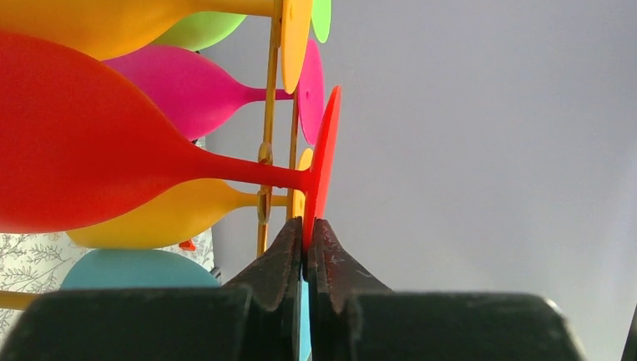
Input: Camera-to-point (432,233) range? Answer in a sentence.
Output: It's about 0.807 m away.
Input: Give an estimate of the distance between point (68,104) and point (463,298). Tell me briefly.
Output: Estimated: 0.115 m.
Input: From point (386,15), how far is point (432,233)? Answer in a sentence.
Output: It comes to 0.473 m.
